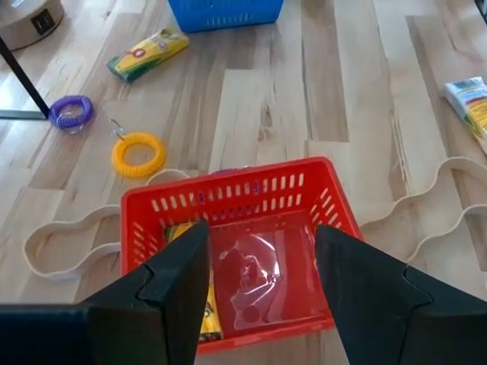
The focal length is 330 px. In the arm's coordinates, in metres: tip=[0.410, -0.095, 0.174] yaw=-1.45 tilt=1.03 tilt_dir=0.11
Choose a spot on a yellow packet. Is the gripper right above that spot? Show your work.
Yellow packet: at (211, 322)
Where the gripper would land: (249, 335)
Offset right in the image ≈ -0.022 m
Offset up in the image ≈ 0.007 m
Image right, in the arm's axes = (cos(yaw), sin(yaw)) = (cos(-1.45), sin(-1.45)) = (0.121, -0.993)
Image up, in the arm's axes = (-sin(yaw), cos(yaw)) = (0.993, 0.121)
Move = offset right × image right + offset up × image up = -0.022 × (0.121, -0.993) + 0.007 × (0.993, 0.121) = (0.004, 0.023) m
Goal = tip + move = (0.410, -0.095) + (0.004, 0.023) = (0.414, -0.072) m
Length of the move = √(0.004² + 0.023²) = 0.023 m
Lined up (within 0.02 m)? 0.023 ≥ 0.02, so no
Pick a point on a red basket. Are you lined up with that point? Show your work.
Red basket: at (240, 258)
Where the gripper would land: (249, 335)
Offset right in the image ≈ -0.003 m
Offset up in the image ≈ 0.066 m
Image right, in the arm's axes = (cos(yaw), sin(yaw)) = (cos(-1.45), sin(-1.45)) = (0.121, -0.993)
Image up, in the arm's axes = (-sin(yaw), cos(yaw)) = (0.993, 0.121)
Move = offset right × image right + offset up × image up = -0.003 × (0.121, -0.993) + 0.066 × (0.993, 0.121) = (0.065, 0.011) m
Goal = tip + move = (0.410, -0.095) + (0.065, 0.011) = (0.475, -0.084) m
Length of the move = √(0.065² + 0.011²) = 0.066 m
Lined up (within 0.02 m)? 0.066 ≥ 0.02, so no
